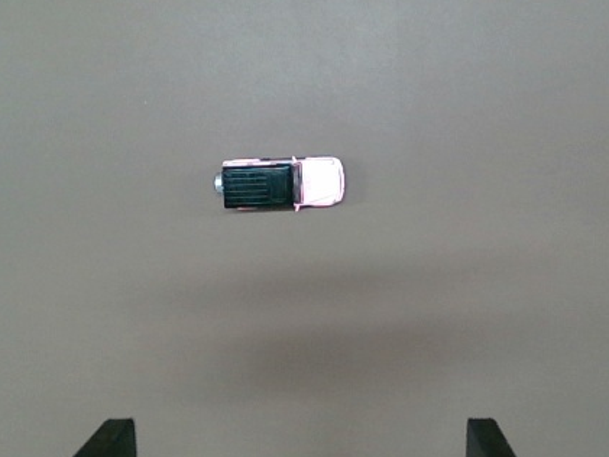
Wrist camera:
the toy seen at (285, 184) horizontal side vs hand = Left
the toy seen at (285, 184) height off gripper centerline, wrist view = Up by 60 mm
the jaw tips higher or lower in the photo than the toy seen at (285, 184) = Lower
